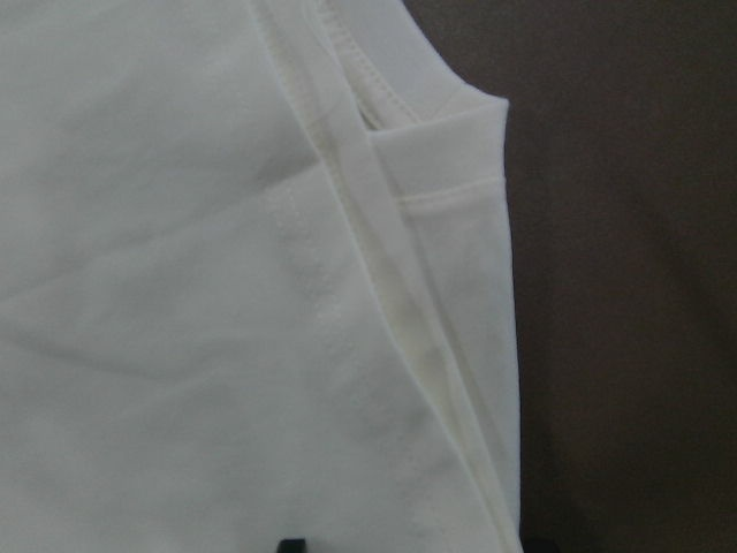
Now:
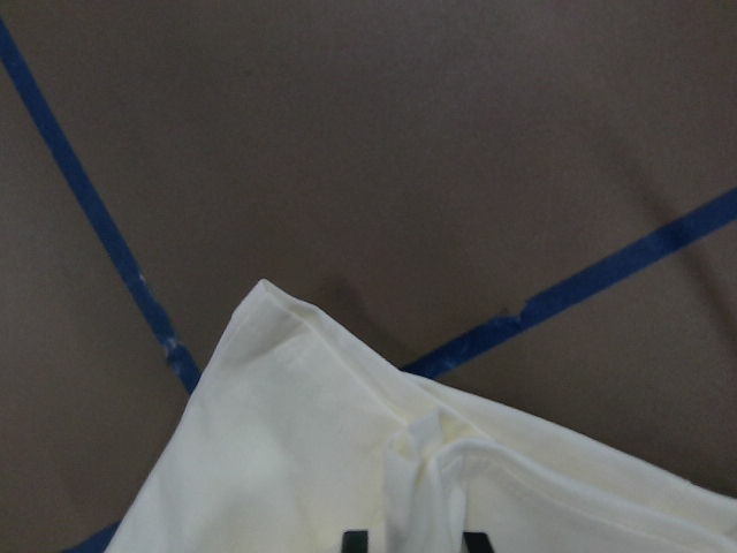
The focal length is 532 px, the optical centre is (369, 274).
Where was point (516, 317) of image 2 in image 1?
out of view
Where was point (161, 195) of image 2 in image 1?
out of view
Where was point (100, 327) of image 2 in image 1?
out of view
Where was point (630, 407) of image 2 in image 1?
out of view
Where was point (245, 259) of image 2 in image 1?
out of view
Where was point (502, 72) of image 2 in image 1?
out of view
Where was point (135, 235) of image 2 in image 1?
out of view
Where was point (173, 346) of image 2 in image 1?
out of view
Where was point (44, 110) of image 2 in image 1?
out of view
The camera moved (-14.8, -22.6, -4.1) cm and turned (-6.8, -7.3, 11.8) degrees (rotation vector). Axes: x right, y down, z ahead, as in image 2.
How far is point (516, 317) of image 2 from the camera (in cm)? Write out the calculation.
Same point in image 1: out of view, so can't triangulate
Estimated depth ≈ 20.1 cm
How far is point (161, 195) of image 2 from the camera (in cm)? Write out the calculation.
Same point in image 1: out of view, so can't triangulate
Estimated depth ≈ 22.8 cm
